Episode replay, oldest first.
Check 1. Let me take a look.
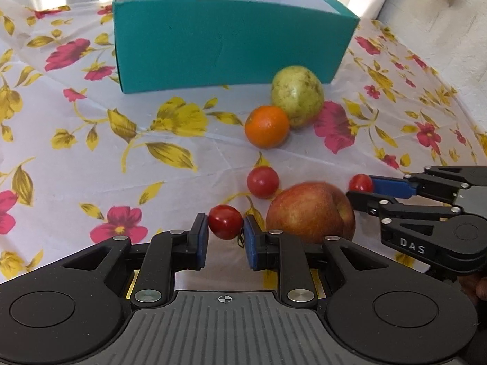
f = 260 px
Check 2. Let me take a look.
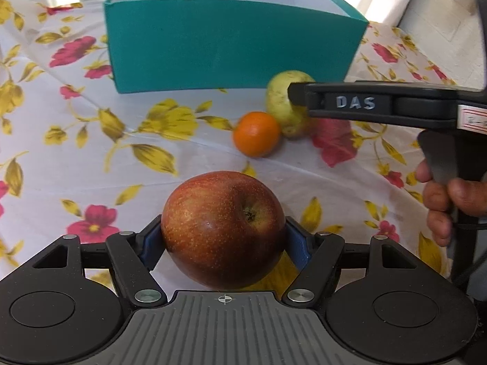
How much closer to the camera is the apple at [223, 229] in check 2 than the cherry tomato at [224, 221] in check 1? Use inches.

1.4 inches

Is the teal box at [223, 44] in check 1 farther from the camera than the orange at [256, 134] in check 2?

yes

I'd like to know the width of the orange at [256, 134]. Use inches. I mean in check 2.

1.6 inches

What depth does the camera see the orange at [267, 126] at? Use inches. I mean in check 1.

8.8 inches

